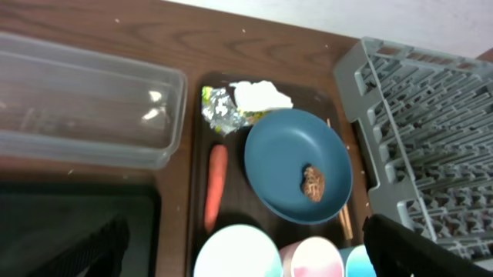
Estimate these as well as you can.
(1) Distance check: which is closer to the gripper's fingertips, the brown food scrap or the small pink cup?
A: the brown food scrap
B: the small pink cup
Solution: B
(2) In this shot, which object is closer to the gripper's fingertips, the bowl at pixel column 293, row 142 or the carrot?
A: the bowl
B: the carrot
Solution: B
